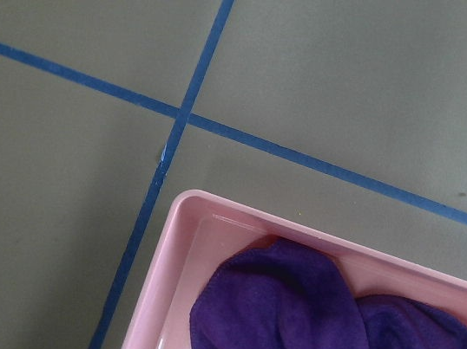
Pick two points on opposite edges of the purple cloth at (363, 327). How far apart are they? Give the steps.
Physical size ≈ 23.9 cm
Opposite edges: (190, 327), (466, 327)
Size in the image = 466 - 190 = 276 px
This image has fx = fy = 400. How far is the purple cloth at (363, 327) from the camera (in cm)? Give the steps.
Distance from the camera = focal length × physical size / size in the image = 400 × 23.9 / 276 = 34.6 cm
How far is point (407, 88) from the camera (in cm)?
37.3
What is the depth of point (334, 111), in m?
0.37
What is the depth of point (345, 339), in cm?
32.5
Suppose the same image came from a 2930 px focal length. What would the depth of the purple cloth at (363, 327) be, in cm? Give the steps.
Distance from the camera = focal length × physical size / size in the image = 2930 × 23.9 / 276 = 253.7 cm
